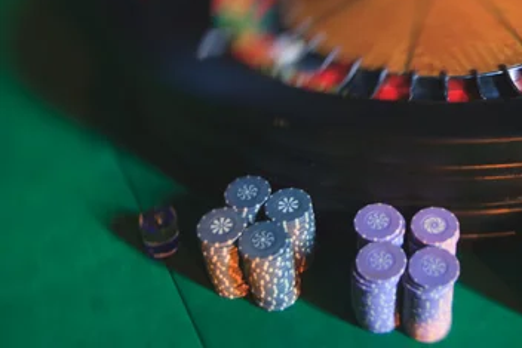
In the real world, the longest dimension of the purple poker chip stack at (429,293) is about 0.076 m.
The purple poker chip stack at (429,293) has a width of 0.040 m.
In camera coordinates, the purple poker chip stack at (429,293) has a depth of 1.024 m.
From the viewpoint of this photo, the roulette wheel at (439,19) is 1.330 m away.
